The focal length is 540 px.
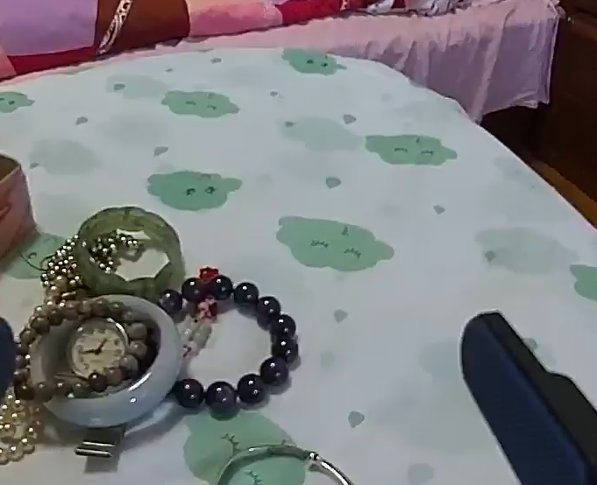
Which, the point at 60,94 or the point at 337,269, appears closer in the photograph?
the point at 337,269

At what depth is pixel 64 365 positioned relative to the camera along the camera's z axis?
9.14 inches

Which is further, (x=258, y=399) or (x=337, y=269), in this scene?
(x=337, y=269)

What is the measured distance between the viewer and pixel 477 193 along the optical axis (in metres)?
0.358

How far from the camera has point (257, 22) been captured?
997 mm

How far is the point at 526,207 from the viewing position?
1.134 ft

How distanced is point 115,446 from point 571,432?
192 millimetres

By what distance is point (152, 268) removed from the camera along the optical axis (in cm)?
30.3

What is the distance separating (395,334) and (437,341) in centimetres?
2.2

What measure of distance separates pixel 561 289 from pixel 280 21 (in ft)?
2.932

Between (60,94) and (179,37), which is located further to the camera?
(179,37)

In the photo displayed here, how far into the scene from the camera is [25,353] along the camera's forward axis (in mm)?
231

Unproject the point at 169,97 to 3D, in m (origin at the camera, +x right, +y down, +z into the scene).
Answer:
(-0.113, -0.127, 0.452)

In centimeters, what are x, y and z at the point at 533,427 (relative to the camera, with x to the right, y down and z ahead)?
(4.0, 3.2, 8.1)

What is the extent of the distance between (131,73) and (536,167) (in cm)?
132.4

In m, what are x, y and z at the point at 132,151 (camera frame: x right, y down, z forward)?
(-0.125, -0.068, 0.390)

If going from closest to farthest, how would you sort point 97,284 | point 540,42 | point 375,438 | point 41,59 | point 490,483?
point 490,483
point 375,438
point 97,284
point 41,59
point 540,42

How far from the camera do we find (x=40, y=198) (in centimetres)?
34.4

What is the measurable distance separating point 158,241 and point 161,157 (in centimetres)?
9.8

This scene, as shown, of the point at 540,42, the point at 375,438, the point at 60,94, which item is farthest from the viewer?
the point at 540,42

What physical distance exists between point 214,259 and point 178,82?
235 mm

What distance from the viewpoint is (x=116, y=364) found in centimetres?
23.2

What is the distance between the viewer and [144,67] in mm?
497
